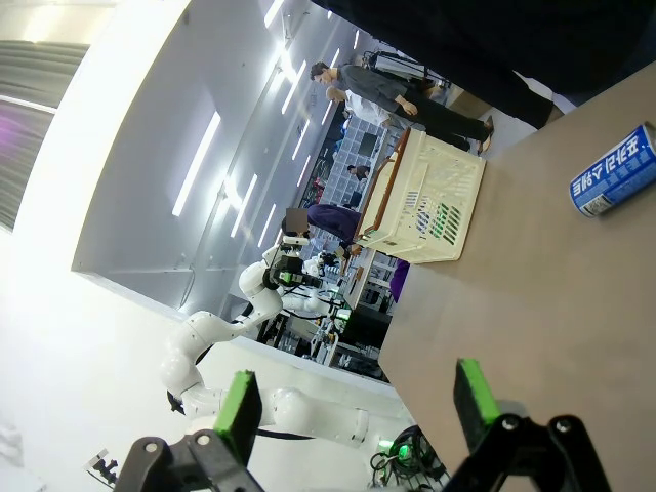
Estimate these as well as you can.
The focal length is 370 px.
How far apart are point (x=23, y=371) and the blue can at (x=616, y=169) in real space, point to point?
212.9 centimeters

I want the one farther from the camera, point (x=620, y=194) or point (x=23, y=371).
point (x=23, y=371)

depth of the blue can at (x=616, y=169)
28.3 centimeters

